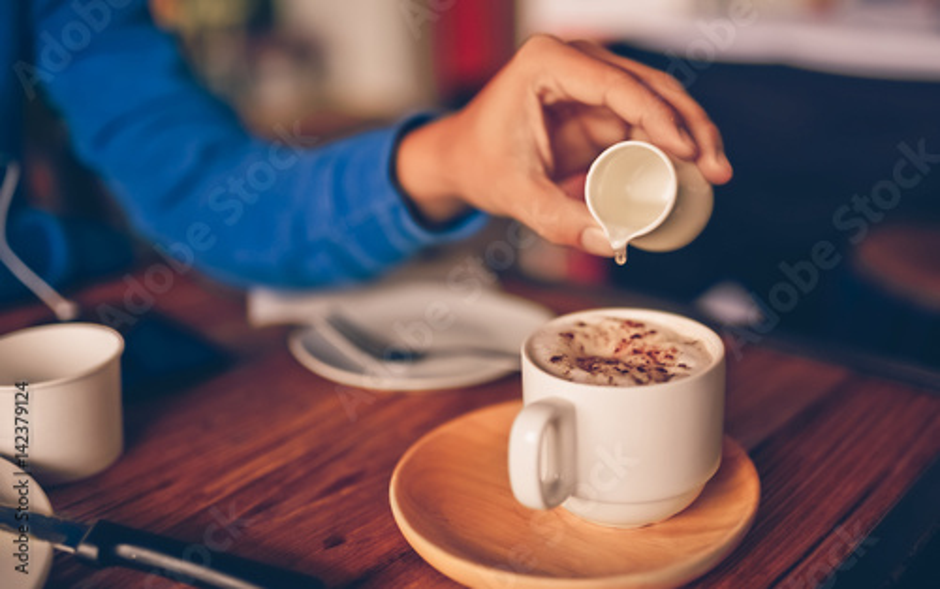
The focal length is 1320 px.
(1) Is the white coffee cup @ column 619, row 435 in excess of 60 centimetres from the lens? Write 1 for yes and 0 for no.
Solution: 0
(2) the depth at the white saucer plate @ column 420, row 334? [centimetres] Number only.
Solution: 74.5
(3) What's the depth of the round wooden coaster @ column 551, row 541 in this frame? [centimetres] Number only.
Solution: 52.2
